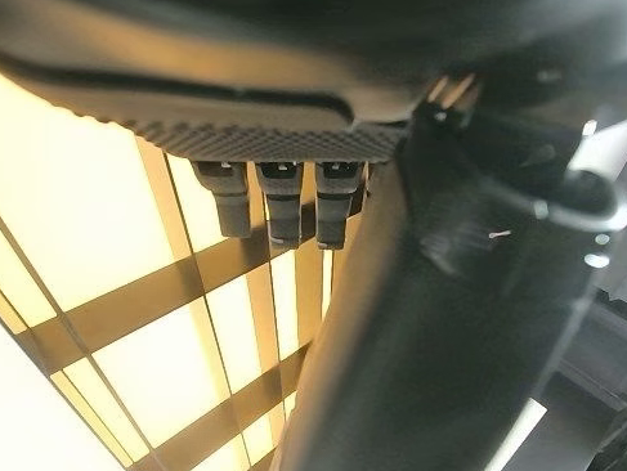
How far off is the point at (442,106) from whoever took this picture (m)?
0.056 m.
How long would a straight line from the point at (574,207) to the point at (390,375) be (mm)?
35 mm.
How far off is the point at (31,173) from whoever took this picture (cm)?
55.2 cm.
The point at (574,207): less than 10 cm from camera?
Yes.
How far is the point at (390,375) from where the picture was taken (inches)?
2.3 in.
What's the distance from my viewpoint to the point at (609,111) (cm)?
5.5 cm.
